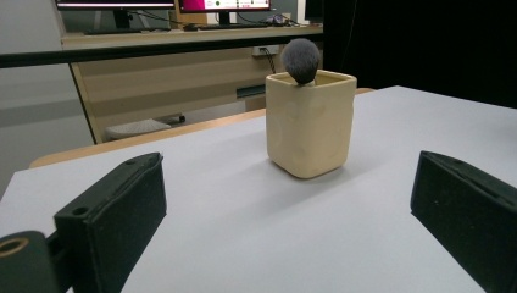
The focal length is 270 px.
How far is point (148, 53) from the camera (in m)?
1.02
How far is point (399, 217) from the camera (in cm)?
24.6
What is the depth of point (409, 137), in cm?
41.0
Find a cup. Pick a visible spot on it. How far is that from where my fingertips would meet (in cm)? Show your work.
Where the fingertips would meet: at (281, 164), depth: about 11.4 cm
Cup: at (310, 123), depth: about 27.2 cm
Forward = object depth - fingertip depth = 27.2 - 11.4 = 15.8 cm
Right of the fingertips: about 4.3 cm
Down from the fingertips: about -3.1 cm
Distance = sqrt(forward^2 + right^2 + down^2) = sqrt(15.8^2 + 4.3^2 + (-3.1)^2) = 16.7 cm
